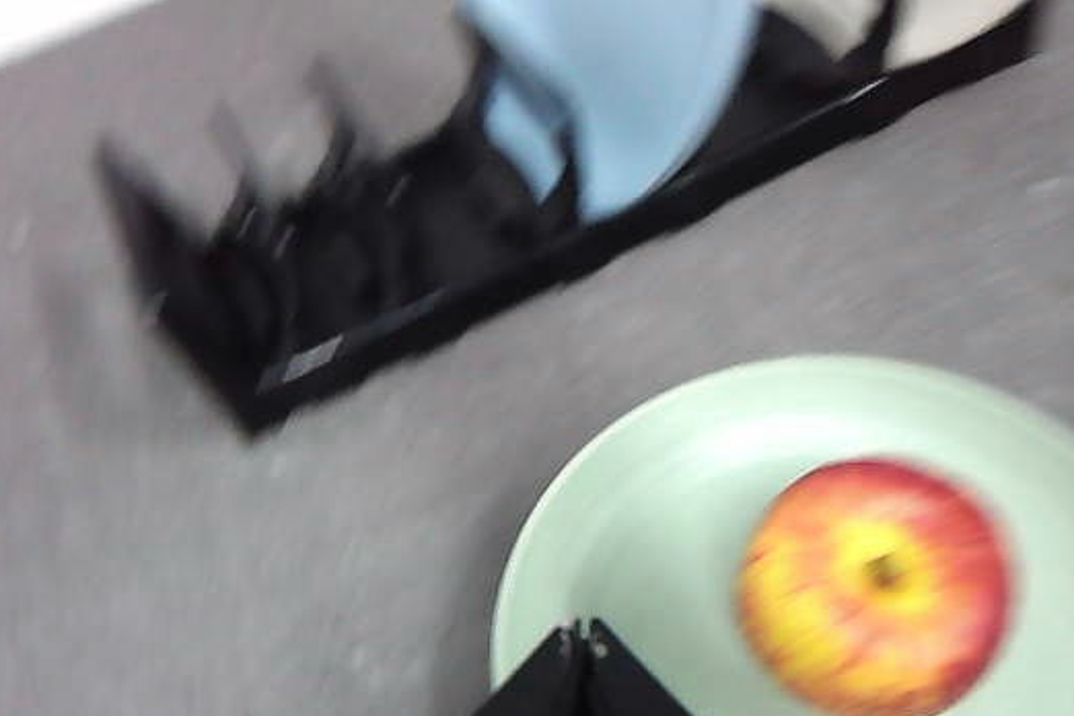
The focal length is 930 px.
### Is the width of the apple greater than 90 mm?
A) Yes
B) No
B) No

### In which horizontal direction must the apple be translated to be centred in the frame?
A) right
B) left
B) left

